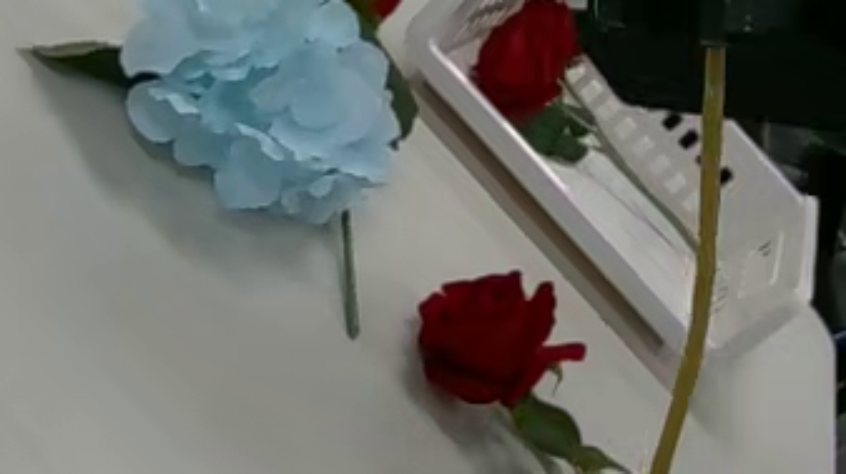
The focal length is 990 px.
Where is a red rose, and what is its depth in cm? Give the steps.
Pixel: (493, 337)
Opposite edges: (428, 373), (553, 308)
Span in the image = sqrt((553 - 428)^2 + (373 - 308)^2) = 141 px
Physical span: about 8.0 cm
Depth = focal length * physical span / span in the image = 990 * 8.0 / 141 = 56.2 cm
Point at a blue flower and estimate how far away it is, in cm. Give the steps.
Pixel: (279, 91)
Opposite edges: (127, 70), (389, 98)
Span in the image = sqrt((389 - 127)^2 + (98 - 70)^2) = 263 px
Physical span: about 13.5 cm
Depth = focal length * physical span / span in the image = 990 * 13.5 / 263 = 50.8 cm
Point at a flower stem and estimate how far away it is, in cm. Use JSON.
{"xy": [347, 221], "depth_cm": 59.6}
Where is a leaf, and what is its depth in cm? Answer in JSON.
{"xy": [86, 58], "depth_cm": 51.5}
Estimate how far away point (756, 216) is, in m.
0.969
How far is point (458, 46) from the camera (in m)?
0.856
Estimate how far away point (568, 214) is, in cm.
75.3
